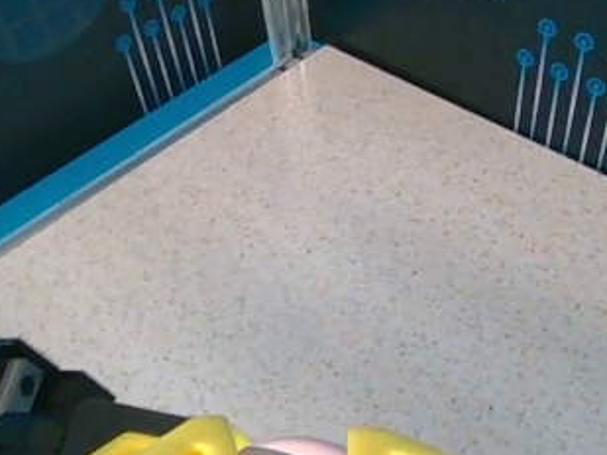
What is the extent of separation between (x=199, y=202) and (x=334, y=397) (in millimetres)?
256

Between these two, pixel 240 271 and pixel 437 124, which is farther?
pixel 437 124

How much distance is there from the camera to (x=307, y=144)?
79.6cm

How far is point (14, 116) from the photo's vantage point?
75.8cm

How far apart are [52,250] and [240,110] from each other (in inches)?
10.09

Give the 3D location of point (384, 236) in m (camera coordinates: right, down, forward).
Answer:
(0.072, 0.007, 0.697)

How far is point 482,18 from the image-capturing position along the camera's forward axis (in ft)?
2.390

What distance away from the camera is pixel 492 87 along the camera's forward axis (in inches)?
30.32

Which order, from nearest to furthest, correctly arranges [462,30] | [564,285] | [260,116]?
[564,285] → [462,30] → [260,116]

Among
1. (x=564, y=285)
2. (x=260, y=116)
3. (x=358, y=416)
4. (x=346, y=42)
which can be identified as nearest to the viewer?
(x=358, y=416)

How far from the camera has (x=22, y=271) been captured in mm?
713

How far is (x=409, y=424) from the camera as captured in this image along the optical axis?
22.37 inches

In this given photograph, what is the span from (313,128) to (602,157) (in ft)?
0.941

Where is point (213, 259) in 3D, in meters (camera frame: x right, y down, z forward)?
(-0.082, 0.029, 0.700)

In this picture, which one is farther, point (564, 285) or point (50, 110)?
point (50, 110)

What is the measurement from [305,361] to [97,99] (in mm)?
389

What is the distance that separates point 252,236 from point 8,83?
0.929 feet

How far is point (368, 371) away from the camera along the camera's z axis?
0.602 meters

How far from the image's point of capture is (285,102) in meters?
0.848

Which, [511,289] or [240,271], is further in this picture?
[240,271]

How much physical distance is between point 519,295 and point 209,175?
32.6 cm

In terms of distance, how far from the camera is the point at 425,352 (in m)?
0.609

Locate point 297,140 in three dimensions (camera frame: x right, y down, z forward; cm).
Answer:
(-0.6, -9.2, 80.2)
